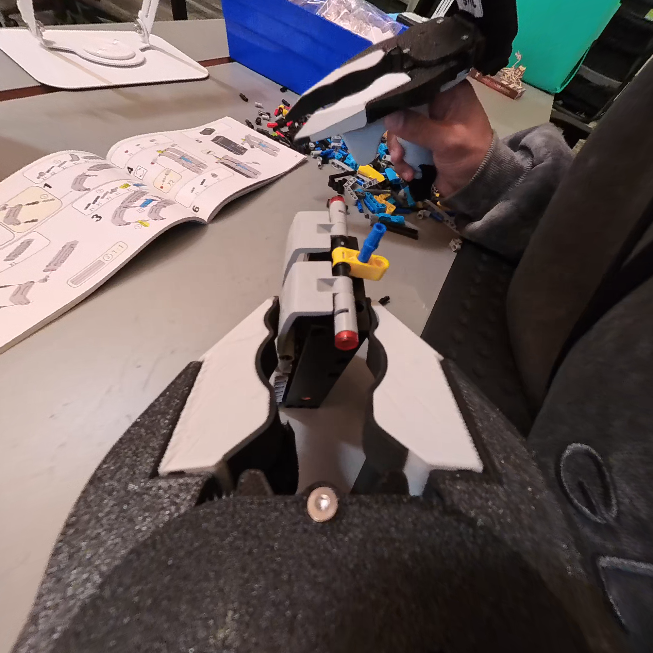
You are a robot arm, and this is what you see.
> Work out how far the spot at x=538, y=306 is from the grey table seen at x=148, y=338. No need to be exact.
29 cm
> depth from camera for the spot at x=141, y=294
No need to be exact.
21 cm
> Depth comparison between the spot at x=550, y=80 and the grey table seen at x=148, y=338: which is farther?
the spot at x=550, y=80
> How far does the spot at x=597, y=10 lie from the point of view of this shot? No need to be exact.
84 cm
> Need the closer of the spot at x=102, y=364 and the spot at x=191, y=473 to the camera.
the spot at x=191, y=473
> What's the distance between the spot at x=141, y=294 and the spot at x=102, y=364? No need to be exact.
6 cm
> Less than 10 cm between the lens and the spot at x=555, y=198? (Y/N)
N
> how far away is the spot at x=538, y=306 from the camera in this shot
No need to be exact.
21 cm
